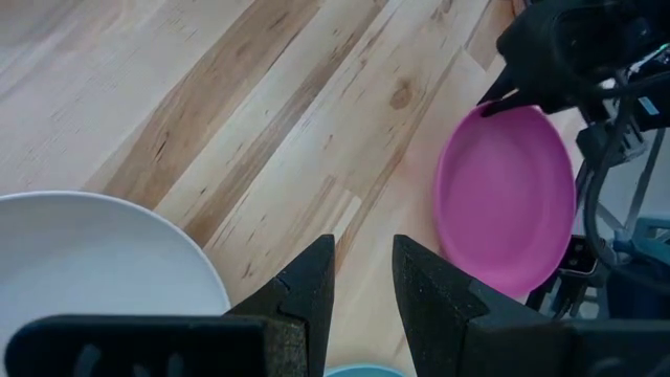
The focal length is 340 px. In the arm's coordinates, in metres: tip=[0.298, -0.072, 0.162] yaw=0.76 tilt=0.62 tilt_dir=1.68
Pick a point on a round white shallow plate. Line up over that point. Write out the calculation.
Round white shallow plate: at (98, 260)
Where the gripper would land: (263, 241)
Gap right in the image ≈ -0.110 m
Gap up in the image ≈ -0.011 m
Image right, in the arm's axes = (cos(yaw), sin(yaw)) = (cos(0.76), sin(0.76)) = (0.725, 0.689)
Image up, in the arm's axes = (-sin(yaw), cos(yaw)) = (-0.689, 0.725)
Move = gap right * image right + gap up * image up = -0.110 * (0.725, 0.689) + (-0.011) * (-0.689, 0.725) = (-0.072, -0.084) m
Goal = tip + move = (0.298, -0.072) + (-0.072, -0.084) = (0.226, -0.156) m
Distance to move = sqrt((-0.072)^2 + (-0.084)^2) = 0.111 m
Lined up before the move (within 0.02 m)? 0.111 >= 0.02, so no
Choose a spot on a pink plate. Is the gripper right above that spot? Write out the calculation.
Pink plate: at (504, 205)
Where the gripper would land: (263, 241)
Gap right in the image ≈ 0.259 m
Gap up in the image ≈ 0.037 m
Image right, in the arm's axes = (cos(yaw), sin(yaw)) = (cos(0.76), sin(0.76)) = (0.725, 0.689)
Image up, in the arm's axes = (-sin(yaw), cos(yaw)) = (-0.689, 0.725)
Move = gap right * image right + gap up * image up = 0.259 * (0.725, 0.689) + 0.037 * (-0.689, 0.725) = (0.162, 0.205) m
Goal = tip + move = (0.298, -0.072) + (0.162, 0.205) = (0.460, 0.133) m
Distance to move = sqrt(0.162^2 + 0.205^2) = 0.261 m
Lined up (within 0.02 m)? 0.261 >= 0.02, so no
